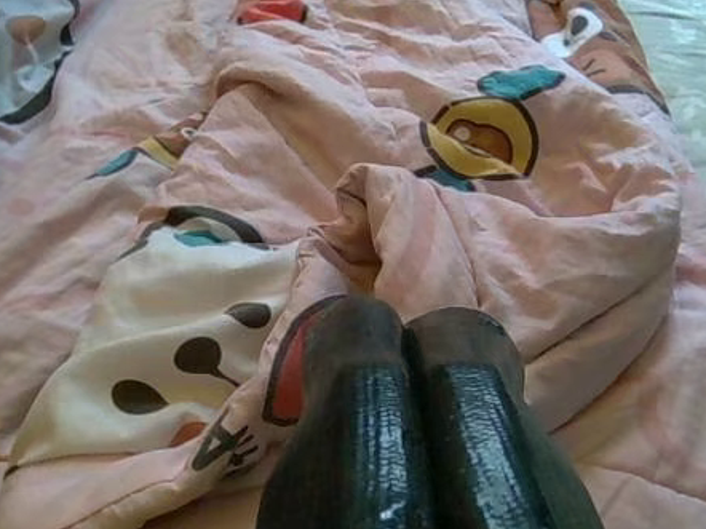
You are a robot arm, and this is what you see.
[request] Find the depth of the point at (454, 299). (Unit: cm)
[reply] Relative to the camera, the point at (454, 299) sits at a depth of 24.9 cm.
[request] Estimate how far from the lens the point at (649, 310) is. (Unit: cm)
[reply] From the viewpoint of this photo, the point at (649, 310) is 29.0 cm away.
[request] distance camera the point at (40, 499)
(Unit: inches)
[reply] The range from the camera to the point at (40, 499) is 8.7 in.
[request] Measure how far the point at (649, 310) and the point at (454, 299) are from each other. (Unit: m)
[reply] The estimated distance from the point at (454, 299) to the point at (649, 310) is 0.104 m.
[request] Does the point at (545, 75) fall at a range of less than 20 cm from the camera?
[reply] No
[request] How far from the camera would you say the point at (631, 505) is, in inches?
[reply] In camera coordinates, the point at (631, 505) has a depth of 10.0 in.
